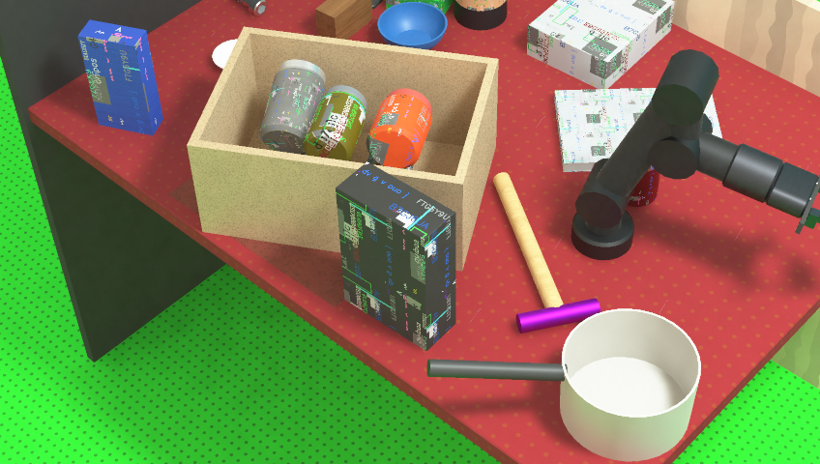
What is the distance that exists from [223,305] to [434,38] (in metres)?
0.761

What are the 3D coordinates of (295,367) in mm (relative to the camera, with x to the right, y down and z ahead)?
(-214, 253, 2716)

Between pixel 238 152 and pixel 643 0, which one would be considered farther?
pixel 643 0

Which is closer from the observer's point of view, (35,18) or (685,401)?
(685,401)

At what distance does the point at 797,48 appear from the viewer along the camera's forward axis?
223.9 centimetres

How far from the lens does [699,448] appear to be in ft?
8.439

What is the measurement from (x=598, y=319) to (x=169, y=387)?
1098mm

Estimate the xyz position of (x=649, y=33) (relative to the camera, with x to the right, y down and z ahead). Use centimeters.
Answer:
(38.0, -31.6, 231.5)

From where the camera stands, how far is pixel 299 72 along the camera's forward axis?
2.069 metres

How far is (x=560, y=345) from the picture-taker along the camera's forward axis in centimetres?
193.2

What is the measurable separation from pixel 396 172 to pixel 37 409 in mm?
1073

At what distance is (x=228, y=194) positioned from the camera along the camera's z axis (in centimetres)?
202.1

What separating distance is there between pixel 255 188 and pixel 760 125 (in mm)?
785

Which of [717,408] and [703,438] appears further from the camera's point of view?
[703,438]

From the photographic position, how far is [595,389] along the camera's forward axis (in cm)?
187.6

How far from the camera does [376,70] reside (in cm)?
212.8

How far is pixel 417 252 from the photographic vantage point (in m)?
1.801
